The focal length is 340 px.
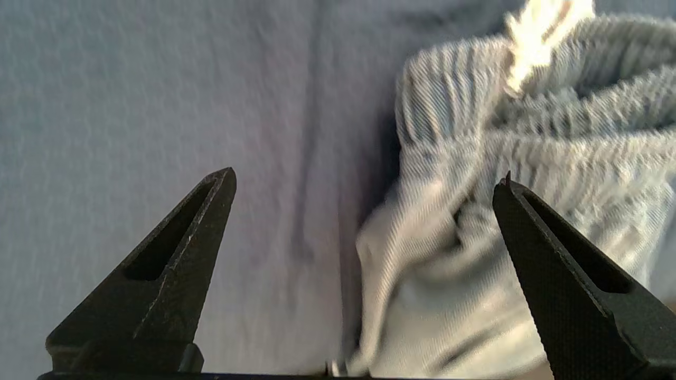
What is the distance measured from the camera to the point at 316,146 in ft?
0.53

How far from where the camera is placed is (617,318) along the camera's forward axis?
6.8 centimetres

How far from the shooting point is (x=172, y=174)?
0.462 ft

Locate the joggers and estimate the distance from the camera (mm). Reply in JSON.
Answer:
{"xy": [476, 211], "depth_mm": 162}

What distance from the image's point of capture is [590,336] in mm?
73

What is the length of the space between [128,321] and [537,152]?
0.16 metres

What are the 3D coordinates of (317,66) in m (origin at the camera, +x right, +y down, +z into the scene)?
(-0.009, -0.057, 0.150)

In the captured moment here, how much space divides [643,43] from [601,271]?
0.15 m

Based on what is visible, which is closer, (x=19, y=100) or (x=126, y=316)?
(x=126, y=316)

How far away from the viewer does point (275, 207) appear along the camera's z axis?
0.16 meters

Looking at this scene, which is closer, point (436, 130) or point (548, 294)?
point (548, 294)

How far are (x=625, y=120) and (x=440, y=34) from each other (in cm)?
9.7

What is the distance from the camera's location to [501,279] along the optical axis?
16.1cm

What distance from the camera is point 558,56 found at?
0.17 metres

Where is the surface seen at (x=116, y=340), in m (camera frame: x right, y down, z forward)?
(-0.040, 0.026, 0.062)

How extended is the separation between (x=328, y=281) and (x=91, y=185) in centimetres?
11.8

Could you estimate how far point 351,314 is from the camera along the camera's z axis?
20.4 centimetres
